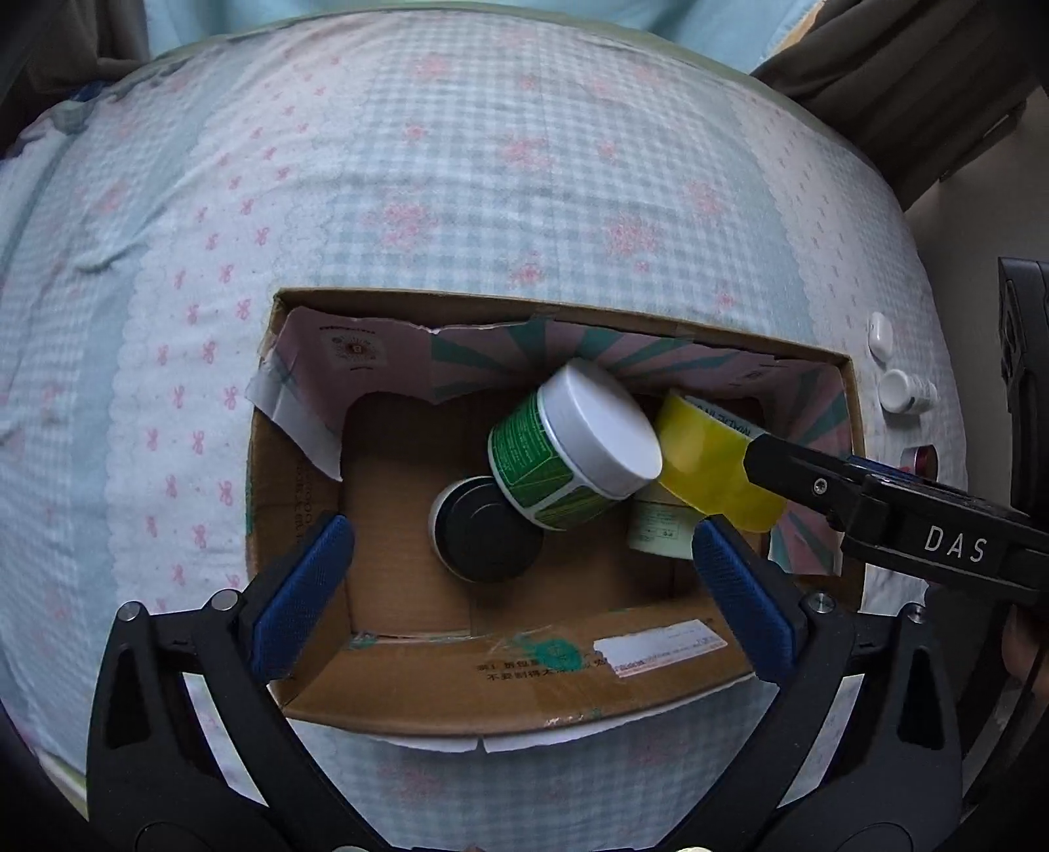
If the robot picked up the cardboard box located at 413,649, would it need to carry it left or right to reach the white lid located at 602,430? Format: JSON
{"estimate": "right"}
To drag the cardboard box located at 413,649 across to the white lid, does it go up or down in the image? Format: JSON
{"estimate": "up"}
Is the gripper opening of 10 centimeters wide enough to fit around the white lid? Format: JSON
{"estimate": true}
